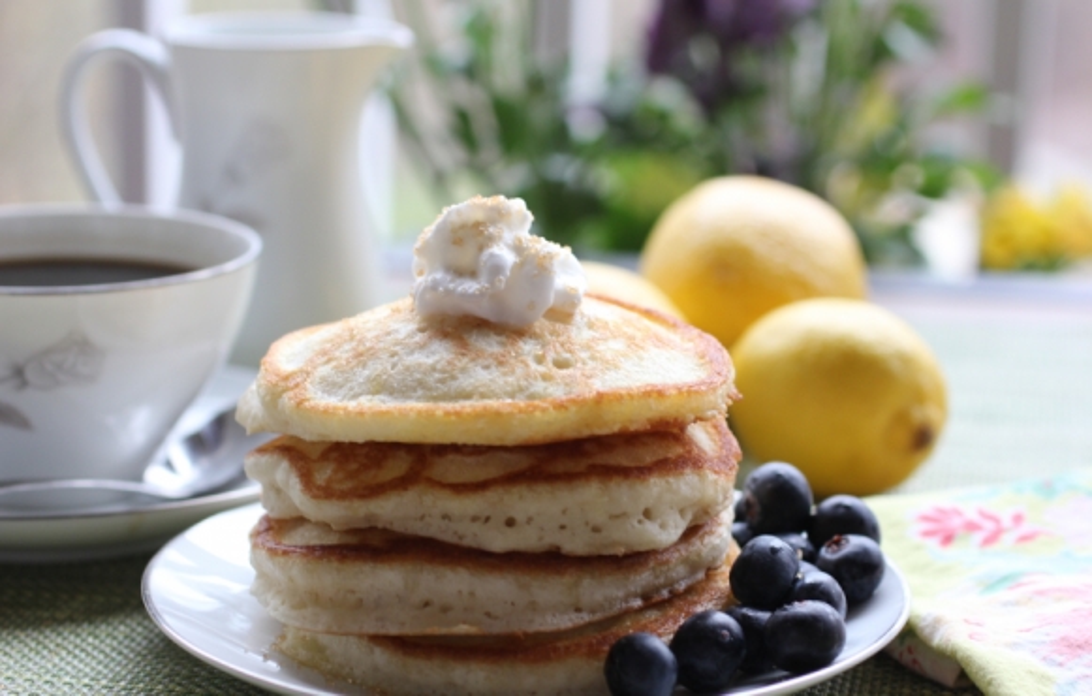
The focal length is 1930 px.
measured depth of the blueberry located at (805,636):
38 cm.
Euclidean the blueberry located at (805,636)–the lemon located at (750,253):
21 cm.
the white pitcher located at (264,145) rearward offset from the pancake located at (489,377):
19 cm.
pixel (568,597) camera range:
39 cm.
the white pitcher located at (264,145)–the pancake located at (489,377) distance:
21 cm.
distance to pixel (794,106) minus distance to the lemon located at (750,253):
22 cm.
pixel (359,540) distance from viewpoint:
40 cm.
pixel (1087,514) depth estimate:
47 cm.
